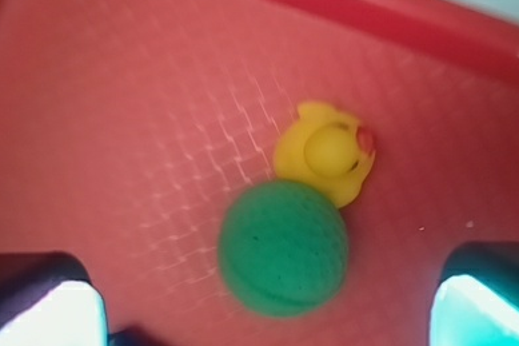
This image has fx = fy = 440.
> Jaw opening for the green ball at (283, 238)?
3.8 cm
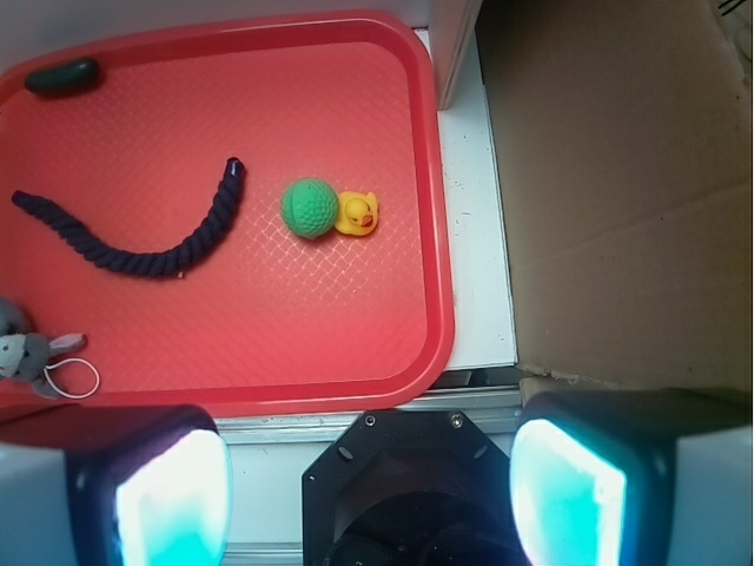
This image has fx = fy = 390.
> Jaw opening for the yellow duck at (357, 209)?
2.8 cm
